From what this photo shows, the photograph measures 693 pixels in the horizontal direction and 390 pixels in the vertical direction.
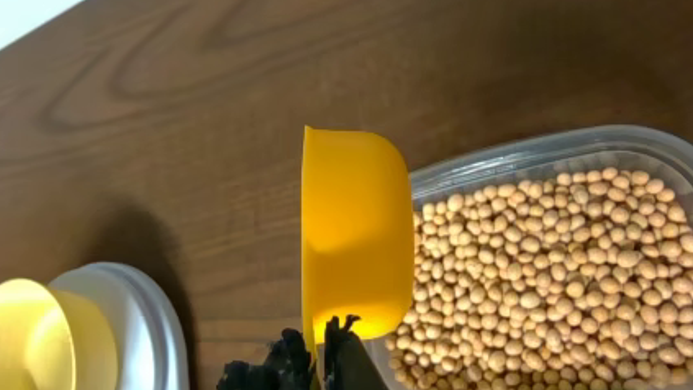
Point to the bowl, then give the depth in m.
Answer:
(28, 377), 0.363 m

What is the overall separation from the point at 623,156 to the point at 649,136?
0.015 m

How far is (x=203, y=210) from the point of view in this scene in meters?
0.383

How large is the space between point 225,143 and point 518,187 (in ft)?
0.720

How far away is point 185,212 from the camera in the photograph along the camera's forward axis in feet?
1.277

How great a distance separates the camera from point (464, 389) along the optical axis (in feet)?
0.803

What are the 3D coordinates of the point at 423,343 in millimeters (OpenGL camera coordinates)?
(36, -70, -256)

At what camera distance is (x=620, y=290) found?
0.225 meters

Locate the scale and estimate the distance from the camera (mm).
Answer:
[151,372], 334 mm

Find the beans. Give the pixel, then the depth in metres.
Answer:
(552,282), 0.234 metres

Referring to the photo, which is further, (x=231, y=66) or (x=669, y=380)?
(x=231, y=66)

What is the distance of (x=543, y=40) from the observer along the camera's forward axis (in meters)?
0.310

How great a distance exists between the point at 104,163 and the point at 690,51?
0.410 metres

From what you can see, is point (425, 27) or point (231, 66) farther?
point (231, 66)

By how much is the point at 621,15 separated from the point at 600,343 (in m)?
0.178

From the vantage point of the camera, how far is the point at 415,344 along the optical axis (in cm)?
25.6

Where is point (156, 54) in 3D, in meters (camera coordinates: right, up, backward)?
(-0.159, 0.117, -0.431)

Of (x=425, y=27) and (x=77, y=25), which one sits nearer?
(x=425, y=27)

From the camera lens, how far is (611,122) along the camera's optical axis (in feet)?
0.947

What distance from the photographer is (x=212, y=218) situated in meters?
0.379

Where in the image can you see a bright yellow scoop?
(354, 231)
